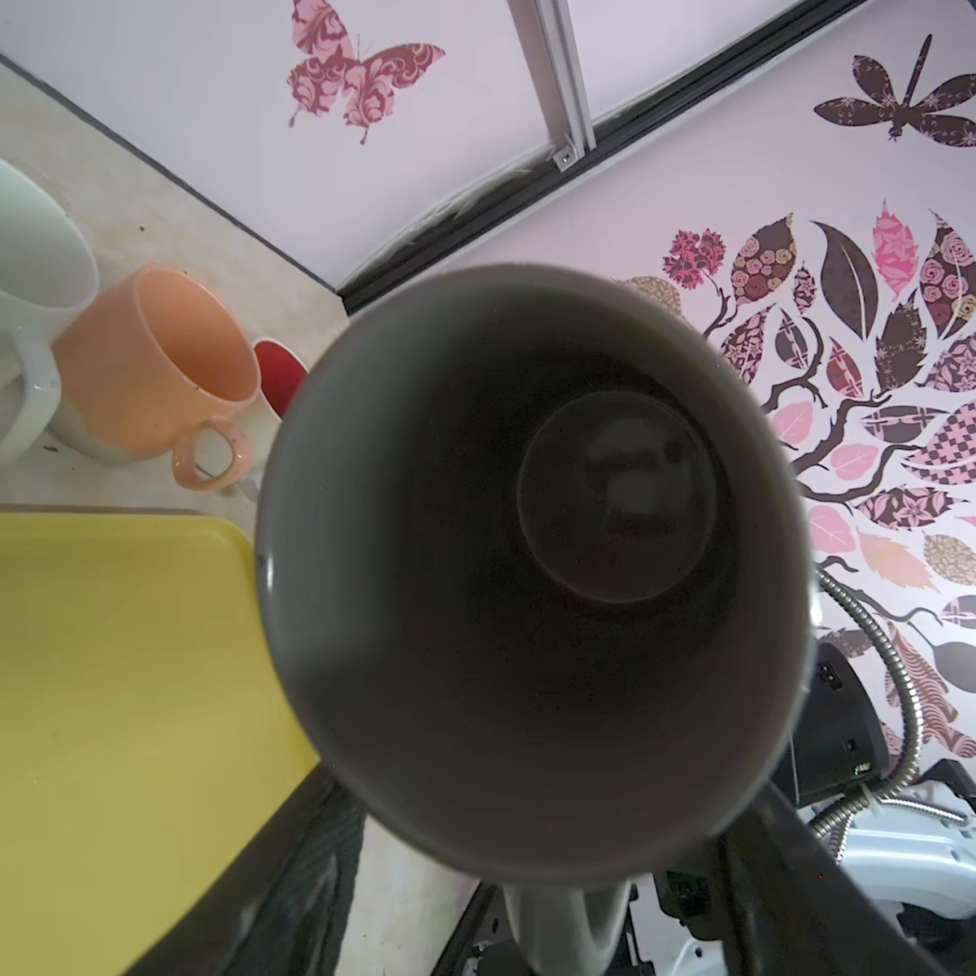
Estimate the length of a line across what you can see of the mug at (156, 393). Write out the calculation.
Actual size ≈ 11.3 cm
Endpoints: (135, 460), (193, 279)
Apparent size = √((193 - 135)² + (460 - 279)²) = 190 px
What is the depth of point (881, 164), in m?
0.72
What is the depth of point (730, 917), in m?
0.09
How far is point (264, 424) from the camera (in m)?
0.40
